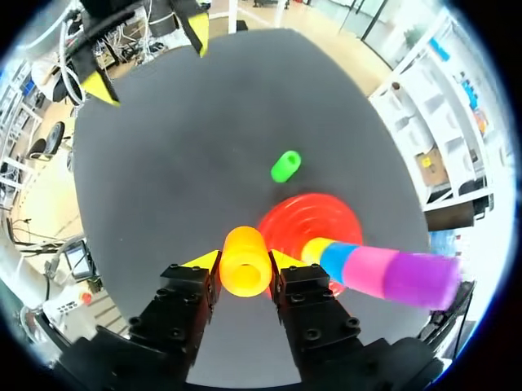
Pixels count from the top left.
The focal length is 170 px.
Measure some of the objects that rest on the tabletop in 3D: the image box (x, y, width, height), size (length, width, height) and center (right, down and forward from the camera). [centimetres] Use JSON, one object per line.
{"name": "green plastic cylinder", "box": [271, 151, 30, 31], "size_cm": [3.0, 2.5, 5.2], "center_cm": [3.1, -3.5, 22.4]}

